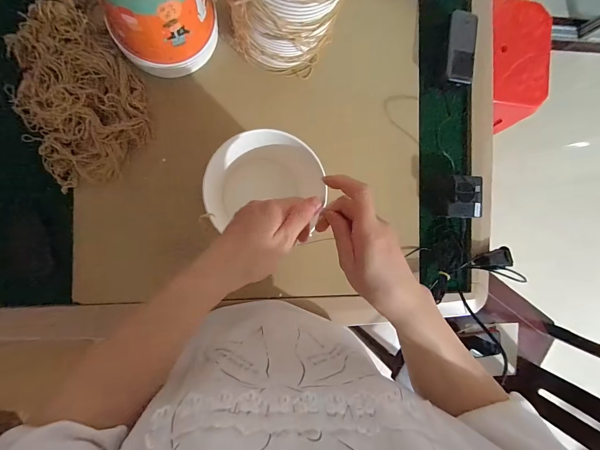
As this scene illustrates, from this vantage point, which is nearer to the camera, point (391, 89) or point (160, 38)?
point (160, 38)

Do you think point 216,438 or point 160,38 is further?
point 160,38

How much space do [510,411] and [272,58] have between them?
55.4cm

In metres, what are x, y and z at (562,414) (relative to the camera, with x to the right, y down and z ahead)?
(0.751, 0.540, 0.944)

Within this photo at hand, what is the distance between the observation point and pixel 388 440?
0.790 feet

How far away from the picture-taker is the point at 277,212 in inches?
11.44

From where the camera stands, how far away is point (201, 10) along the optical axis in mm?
437

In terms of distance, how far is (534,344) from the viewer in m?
1.059

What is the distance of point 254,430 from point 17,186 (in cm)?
54.4

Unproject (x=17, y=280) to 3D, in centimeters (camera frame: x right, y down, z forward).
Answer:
(-44.9, 8.8, 50.5)

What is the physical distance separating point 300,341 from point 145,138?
1.293ft

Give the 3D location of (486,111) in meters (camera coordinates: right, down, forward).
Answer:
(0.364, -0.223, 0.621)

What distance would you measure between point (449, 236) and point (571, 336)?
2.451 ft

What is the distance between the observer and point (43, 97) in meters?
0.452

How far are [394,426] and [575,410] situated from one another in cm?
103.3

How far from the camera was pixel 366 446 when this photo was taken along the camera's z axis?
0.237 metres

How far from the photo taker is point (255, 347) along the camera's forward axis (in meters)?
0.360

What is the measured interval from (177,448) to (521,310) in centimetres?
113.8

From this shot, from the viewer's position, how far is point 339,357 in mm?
344

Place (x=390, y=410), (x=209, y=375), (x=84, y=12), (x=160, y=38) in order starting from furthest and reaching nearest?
(x=84, y=12)
(x=160, y=38)
(x=209, y=375)
(x=390, y=410)

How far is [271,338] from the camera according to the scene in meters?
0.385

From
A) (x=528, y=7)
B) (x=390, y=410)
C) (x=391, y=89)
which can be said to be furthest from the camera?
(x=528, y=7)

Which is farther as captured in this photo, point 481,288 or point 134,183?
point 481,288
